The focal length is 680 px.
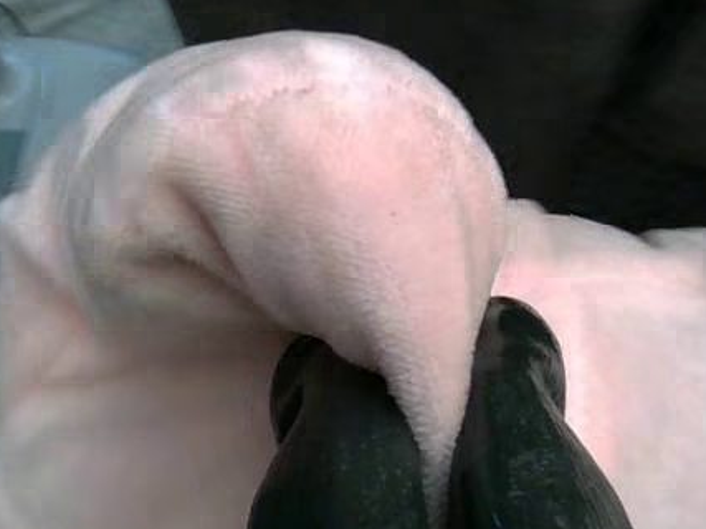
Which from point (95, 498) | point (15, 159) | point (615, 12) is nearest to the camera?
point (95, 498)

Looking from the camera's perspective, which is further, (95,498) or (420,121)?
(95,498)

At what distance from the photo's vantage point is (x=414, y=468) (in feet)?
0.196

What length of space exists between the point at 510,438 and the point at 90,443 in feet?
0.304

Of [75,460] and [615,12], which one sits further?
[615,12]

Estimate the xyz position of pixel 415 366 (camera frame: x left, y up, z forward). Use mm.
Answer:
(-6, -10, 63)

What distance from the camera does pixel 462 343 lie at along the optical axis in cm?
6.5

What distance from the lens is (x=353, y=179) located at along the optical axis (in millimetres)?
64

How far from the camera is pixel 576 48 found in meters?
0.227

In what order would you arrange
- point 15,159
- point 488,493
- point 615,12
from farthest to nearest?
point 15,159 > point 615,12 > point 488,493

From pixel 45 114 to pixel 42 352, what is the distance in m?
0.428

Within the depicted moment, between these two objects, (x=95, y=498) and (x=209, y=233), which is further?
(x=95, y=498)

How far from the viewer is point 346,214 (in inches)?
2.48

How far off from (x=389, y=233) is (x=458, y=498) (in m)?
0.025

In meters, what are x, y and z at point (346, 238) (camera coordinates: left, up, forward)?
(0.001, 0.002, 0.063)

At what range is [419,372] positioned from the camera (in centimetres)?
6.3

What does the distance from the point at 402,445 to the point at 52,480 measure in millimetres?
92

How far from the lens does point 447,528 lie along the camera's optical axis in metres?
0.062

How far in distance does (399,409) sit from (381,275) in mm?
13

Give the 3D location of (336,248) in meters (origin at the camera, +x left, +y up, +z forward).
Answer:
(0.001, 0.001, 0.063)

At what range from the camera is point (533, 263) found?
0.395 feet

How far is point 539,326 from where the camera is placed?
7.2 cm
